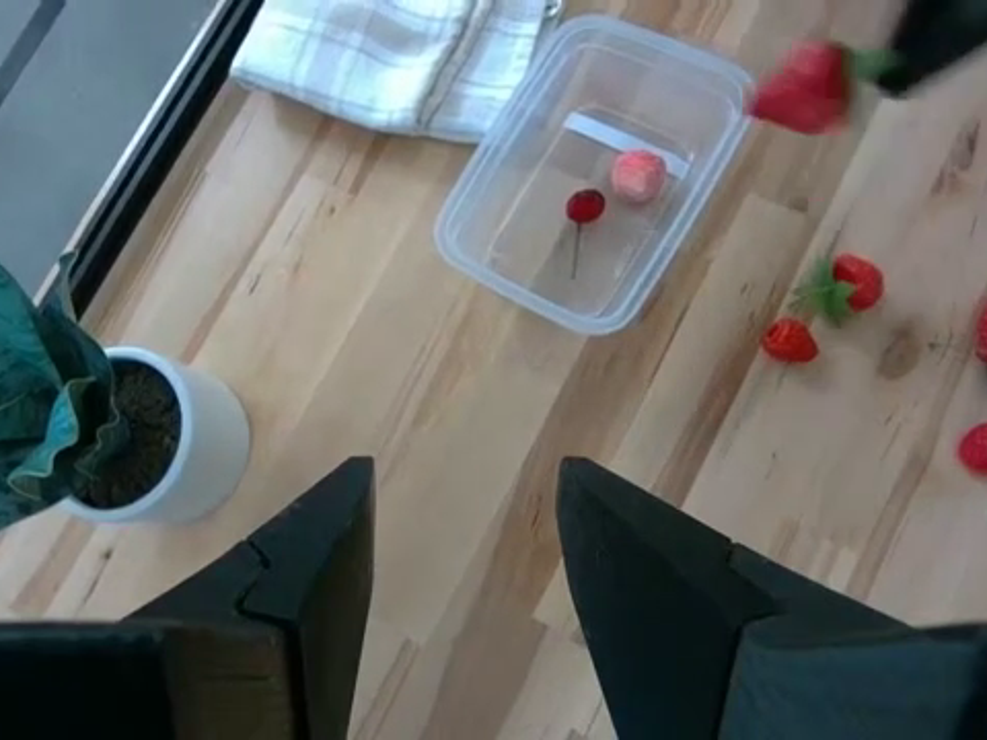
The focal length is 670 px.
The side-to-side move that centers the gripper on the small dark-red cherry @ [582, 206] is 0.088 m to the right.
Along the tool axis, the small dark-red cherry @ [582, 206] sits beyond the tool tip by 0.314 m.
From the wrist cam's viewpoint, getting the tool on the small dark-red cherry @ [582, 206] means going up.
